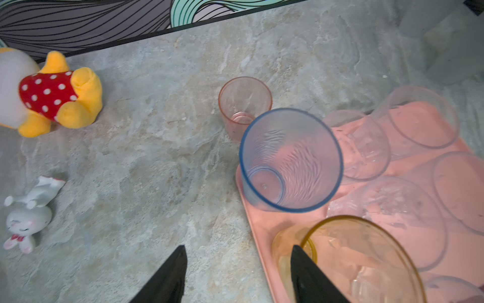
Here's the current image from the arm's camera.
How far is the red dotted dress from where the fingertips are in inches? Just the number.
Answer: 14.1
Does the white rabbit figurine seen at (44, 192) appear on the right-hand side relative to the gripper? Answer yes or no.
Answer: no
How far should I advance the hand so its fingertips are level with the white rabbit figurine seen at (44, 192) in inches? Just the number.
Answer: 5.5
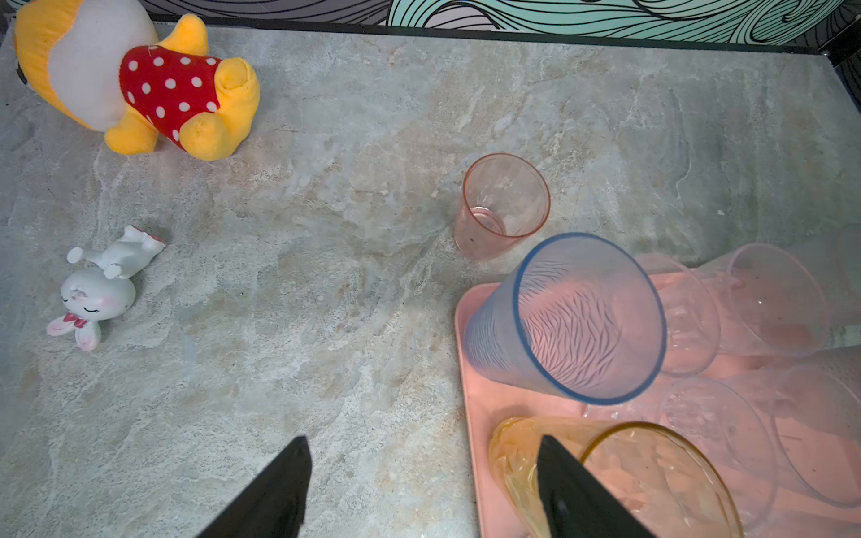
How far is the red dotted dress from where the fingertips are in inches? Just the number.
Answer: 13.5
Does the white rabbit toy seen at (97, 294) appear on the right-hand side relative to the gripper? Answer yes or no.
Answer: no
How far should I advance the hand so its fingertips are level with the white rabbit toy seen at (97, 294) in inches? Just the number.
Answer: 5.6
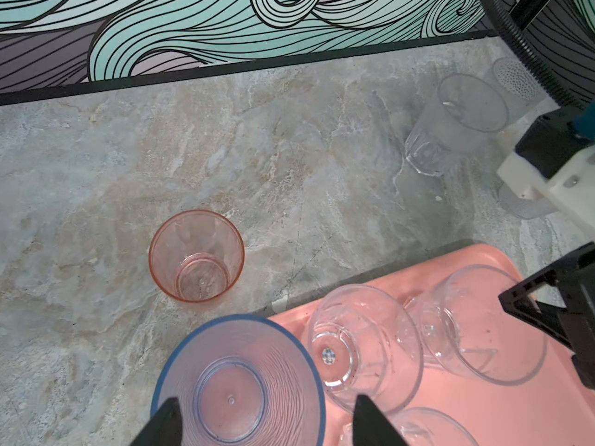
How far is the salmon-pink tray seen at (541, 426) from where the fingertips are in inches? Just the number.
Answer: 14.1
